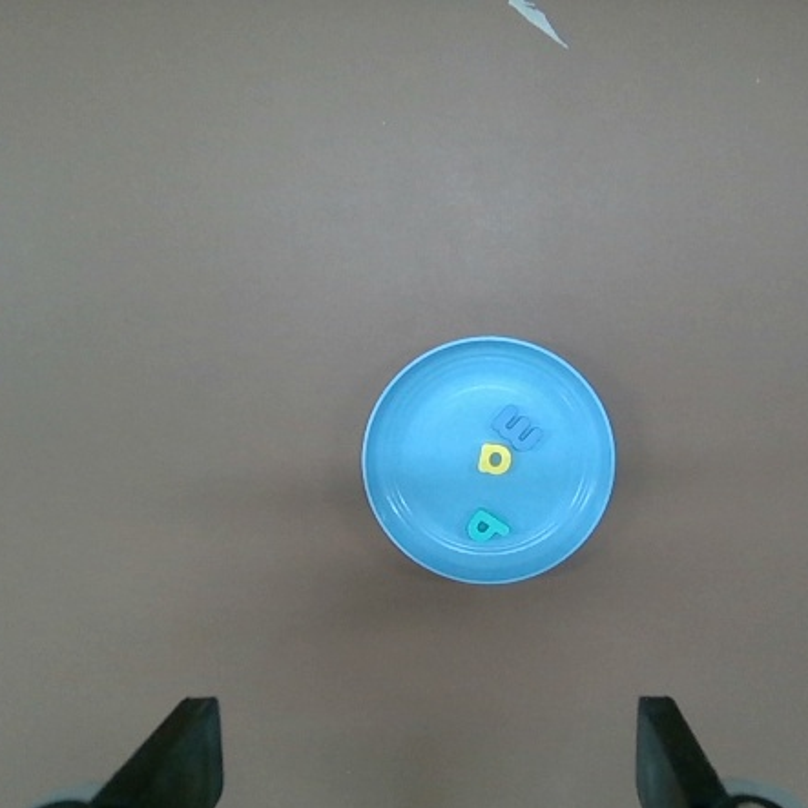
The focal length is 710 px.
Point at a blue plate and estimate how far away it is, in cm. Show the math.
Pixel: (489, 455)
Edges: (363, 460), (613, 460)
Span in the image = 613 - 363 = 250 px
Real span ≈ 19.5 cm
Distance from the camera = focal length × real span / span in the image = 710 × 19.5 / 250 = 55.4 cm
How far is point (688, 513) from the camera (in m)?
0.588
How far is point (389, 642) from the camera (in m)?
0.603
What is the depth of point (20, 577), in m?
0.587
